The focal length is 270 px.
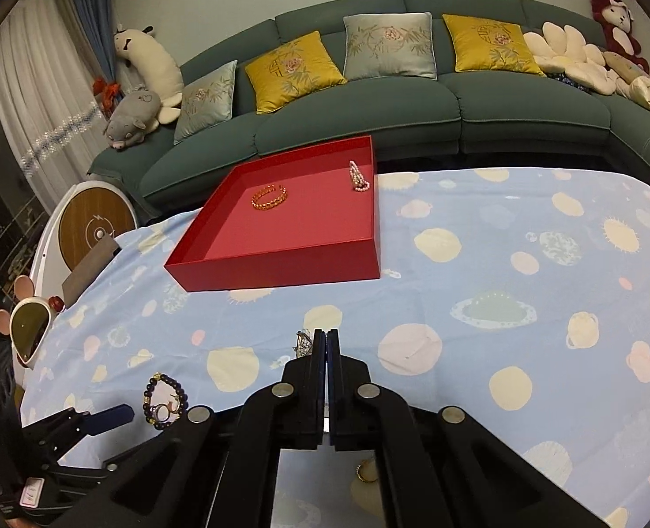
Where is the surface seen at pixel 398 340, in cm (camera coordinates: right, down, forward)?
(5.5, 5.8, 19.4)

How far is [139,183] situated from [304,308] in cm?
130.3

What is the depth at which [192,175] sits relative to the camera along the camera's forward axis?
0.96 metres

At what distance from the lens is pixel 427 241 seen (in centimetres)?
25.5

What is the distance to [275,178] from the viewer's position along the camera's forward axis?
1.435 feet

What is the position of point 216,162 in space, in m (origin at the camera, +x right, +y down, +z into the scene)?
(-0.408, -0.386, 0.919)

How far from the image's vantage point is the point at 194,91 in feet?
3.69

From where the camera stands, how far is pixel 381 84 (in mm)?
831

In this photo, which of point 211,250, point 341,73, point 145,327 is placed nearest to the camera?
point 145,327

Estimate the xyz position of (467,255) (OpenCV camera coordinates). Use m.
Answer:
(0.133, -0.008, 0.228)

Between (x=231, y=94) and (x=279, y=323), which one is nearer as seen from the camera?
(x=279, y=323)

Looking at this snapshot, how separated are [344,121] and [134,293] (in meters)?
0.74

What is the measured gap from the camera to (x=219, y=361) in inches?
8.59

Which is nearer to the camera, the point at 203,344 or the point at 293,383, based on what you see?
the point at 293,383

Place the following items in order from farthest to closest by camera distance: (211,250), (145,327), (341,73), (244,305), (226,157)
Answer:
(341,73) → (226,157) → (211,250) → (145,327) → (244,305)

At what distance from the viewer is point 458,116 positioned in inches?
26.51

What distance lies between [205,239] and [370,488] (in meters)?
0.34

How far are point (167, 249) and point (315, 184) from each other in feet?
0.88

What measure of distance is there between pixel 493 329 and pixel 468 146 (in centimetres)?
82.2

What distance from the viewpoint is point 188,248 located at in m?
0.32

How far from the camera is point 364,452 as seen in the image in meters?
0.14

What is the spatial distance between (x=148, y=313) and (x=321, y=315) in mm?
246

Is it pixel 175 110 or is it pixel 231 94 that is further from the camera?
pixel 175 110
